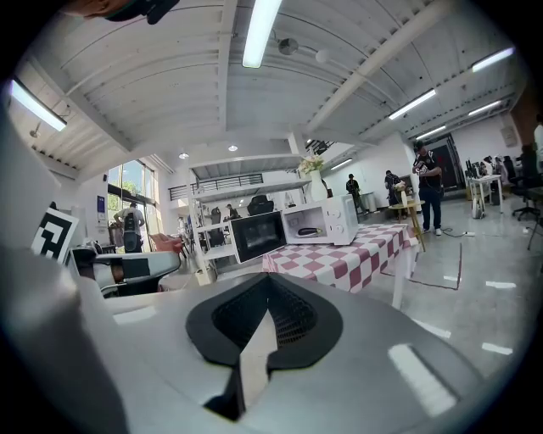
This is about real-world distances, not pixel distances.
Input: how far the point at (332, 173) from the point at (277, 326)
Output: Measured point to point, the point at (332, 173) and the point at (277, 326) are 6.2 meters apart.
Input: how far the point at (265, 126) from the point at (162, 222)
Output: Measured point to point, the point at (265, 126) and the point at (162, 222) are 6.1 meters apart.
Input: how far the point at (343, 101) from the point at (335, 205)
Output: Measured point to point, the point at (343, 101) and the point at (335, 205) are 2.4 meters apart.
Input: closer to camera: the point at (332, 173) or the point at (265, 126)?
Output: Weighing the point at (332, 173) against the point at (265, 126) for camera distance, the nearer is the point at (265, 126).
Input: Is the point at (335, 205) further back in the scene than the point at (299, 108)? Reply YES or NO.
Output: NO.
